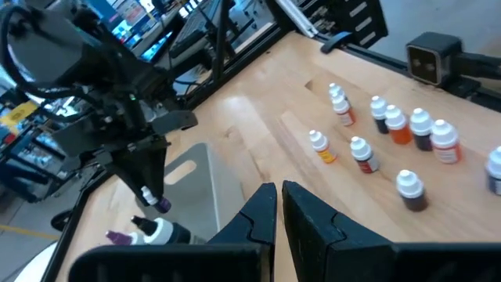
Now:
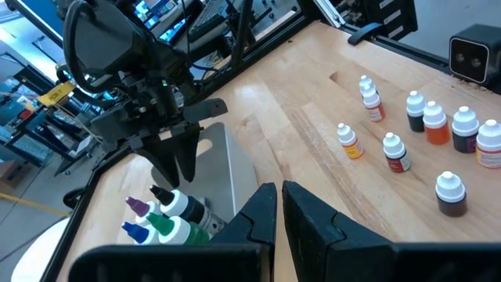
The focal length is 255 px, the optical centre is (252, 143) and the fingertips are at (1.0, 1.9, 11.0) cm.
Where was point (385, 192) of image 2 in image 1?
[357, 193]
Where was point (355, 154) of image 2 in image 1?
[328, 159]
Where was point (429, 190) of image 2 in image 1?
[396, 188]
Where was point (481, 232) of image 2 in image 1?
[442, 224]
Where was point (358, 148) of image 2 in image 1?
[331, 152]
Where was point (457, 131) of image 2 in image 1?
[415, 132]
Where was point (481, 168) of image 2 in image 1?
[440, 163]
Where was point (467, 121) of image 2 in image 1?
[422, 122]
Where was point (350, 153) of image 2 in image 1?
[324, 158]
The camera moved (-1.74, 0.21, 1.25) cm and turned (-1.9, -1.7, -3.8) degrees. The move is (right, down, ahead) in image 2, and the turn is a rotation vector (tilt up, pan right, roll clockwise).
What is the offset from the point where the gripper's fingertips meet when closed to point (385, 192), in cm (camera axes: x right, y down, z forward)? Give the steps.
In image 1: (357, 193)
Lens distortion: small
Corrected for the turn = (357, 193) rotated by (1.9, 1.7, 3.8) degrees = (362, 192)
Disparity in x = 362 − 385 = -23 px
Pixels from centre = 362 − 252 = 110 px
Depth = (focal length × move right − pixels from centre × move ahead) / disparity = (255 × (-1.74) − 110 × 1.25) / (-23) = (-443.7 − 137.5) / (-23) = -581.2 / (-23) = 25.3 cm
Right of the camera = (x − centre x) × depth / focal length = (385 − 252) × 25.3 / 255 = 13.2 cm
Down from the camera = (y − centre y) × depth / focal length = (192 − 143) × 25.3 / 255 = 4.9 cm
From the fingertips = (right, down, depth) − fingertips = (13.2, 4.9, 25.3) − (1.0, 1.9, 11.0) = (12.2, 3.0, 14.3) cm
If I closed now, would that point be between the fingertips? no
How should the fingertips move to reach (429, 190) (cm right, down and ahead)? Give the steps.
In image 1: (396, 188)
Lens distortion: small
Corrected for the turn = (396, 188) rotated by (1.9, 1.7, 3.8) degrees = (402, 190)
Disparity in x = 402 − 429 = -27 px
Pixels from centre = 402 − 252 = 150 px
Depth = (focal length × move right − pixels from centre × move ahead) / disparity = (255 × (-1.74) − 150 × 1.25) / (-27) = (-443.7 − 187.5) / (-27) = -631.2 / (-27) = 23.4 cm
Right of the camera ≈ 16.5 cm
Down from the camera ≈ 4.4 cm
From the fingertips = (right, down, depth) − fingertips = (16.5, 4.4, 23.4) − (1.0, 1.9, 11.0) = (15.5, 2.5, 12.4) cm
If I closed now, would that point be between the fingertips? no
